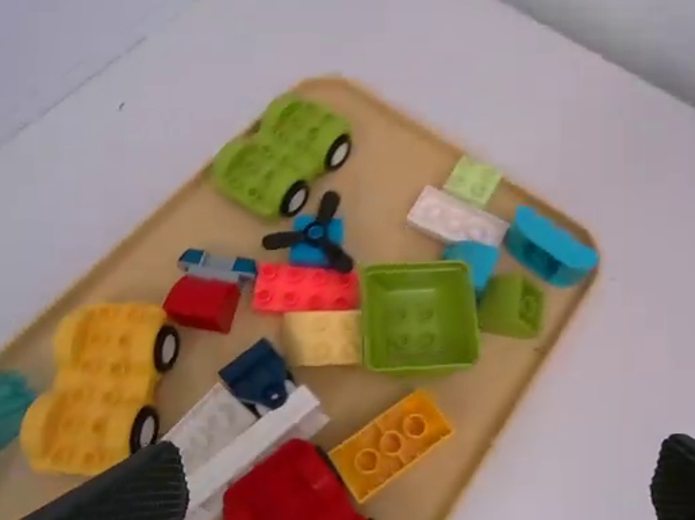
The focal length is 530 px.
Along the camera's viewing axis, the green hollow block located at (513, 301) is 330mm out.
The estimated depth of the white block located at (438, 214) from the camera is 371mm.
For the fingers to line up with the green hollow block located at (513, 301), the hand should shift 58mm to the right.
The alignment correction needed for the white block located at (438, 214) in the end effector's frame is 14mm to the right and 51mm down.
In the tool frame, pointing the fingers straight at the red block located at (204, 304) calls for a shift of 126mm to the left and 79mm down.
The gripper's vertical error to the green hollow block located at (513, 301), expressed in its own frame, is 87mm down.
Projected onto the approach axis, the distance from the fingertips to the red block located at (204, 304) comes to 201mm.
